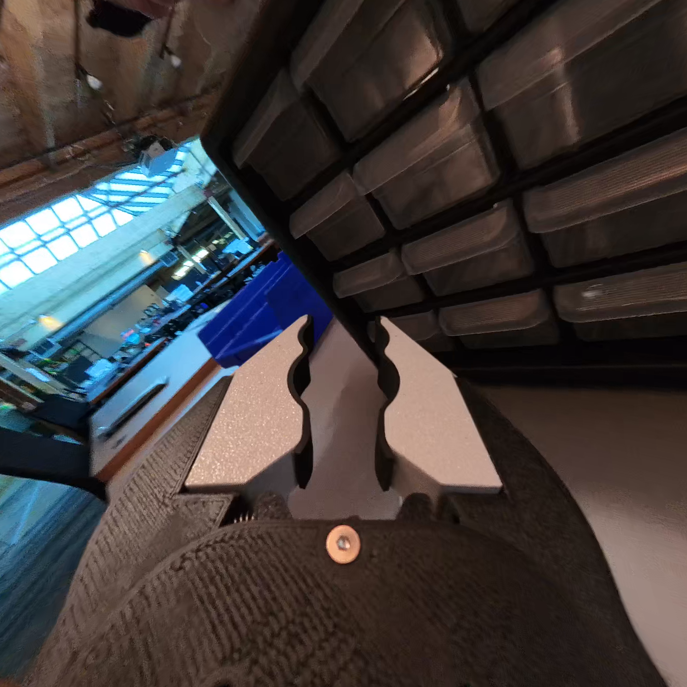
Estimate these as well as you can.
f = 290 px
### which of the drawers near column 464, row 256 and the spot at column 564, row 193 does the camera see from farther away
The drawers near column 464, row 256 is the farther one.

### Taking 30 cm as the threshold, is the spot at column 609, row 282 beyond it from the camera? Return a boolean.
false

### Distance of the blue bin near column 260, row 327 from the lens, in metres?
The depth is 0.569 m.

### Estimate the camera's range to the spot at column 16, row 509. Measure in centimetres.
430.3 cm.

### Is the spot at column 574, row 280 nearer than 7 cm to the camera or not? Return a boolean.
false

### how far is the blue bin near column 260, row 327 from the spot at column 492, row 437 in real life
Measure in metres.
0.539 m

